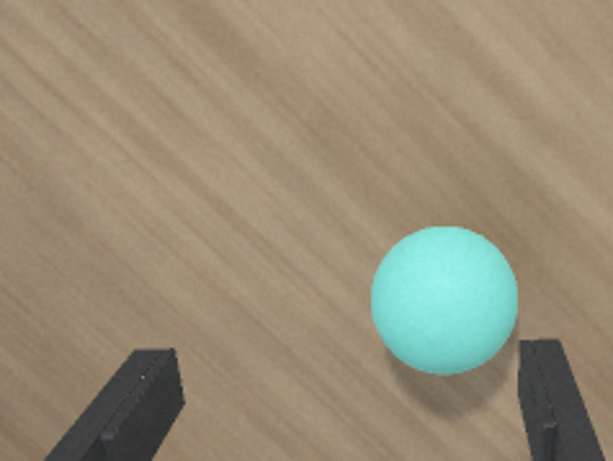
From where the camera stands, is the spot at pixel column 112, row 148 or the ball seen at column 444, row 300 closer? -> The ball seen at column 444, row 300 sits closer.
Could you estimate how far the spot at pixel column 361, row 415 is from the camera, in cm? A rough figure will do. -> Depth: 22 centimetres.
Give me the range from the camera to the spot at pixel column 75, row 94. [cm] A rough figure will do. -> The spot at pixel column 75, row 94 sits about 22 centimetres away.
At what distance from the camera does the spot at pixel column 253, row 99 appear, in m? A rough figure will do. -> About 0.20 metres.
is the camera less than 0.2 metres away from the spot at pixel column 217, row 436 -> no
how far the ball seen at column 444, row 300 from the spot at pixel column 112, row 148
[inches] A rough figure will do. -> Around 5 inches, point to point.
